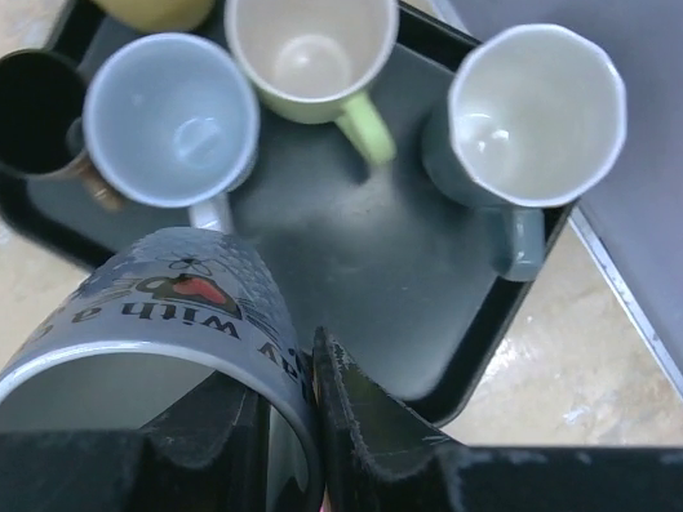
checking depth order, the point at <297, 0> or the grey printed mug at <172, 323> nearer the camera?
grey printed mug at <172, 323>
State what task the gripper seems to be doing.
The gripper seems to be moving a printed mug onto or off a tray of other mugs.
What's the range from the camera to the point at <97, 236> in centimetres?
36.8
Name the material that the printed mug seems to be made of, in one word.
Ceramic
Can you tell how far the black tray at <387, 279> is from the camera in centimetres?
37.8
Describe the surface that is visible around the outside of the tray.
The tray is on a light beige, slightly shiny surface next to a grey panel.
